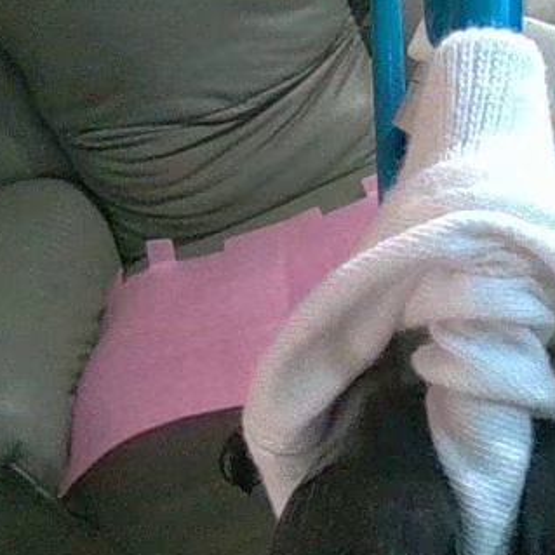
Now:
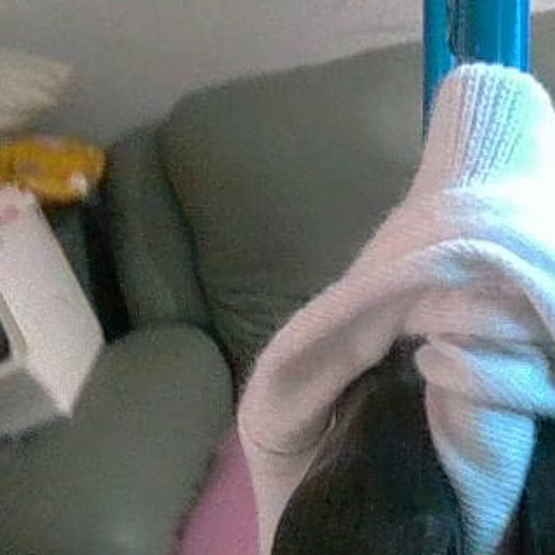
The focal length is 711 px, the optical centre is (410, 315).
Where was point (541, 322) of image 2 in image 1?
moved
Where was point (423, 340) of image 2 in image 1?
moved
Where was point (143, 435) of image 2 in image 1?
[12, 301]
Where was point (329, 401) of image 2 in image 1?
moved
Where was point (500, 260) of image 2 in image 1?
moved
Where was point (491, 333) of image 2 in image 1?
moved
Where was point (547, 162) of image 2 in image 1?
on the gripper
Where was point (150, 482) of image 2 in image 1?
[29, 347]
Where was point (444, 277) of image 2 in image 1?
moved
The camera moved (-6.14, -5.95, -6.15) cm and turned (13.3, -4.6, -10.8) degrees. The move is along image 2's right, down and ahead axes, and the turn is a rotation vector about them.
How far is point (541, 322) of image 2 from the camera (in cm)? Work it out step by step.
Match in image 1: it moved, so can't triangulate
Depth: about 6.9 cm
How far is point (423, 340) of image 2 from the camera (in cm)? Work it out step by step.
Match in image 1: it moved, so can't triangulate
Depth: about 7.3 cm
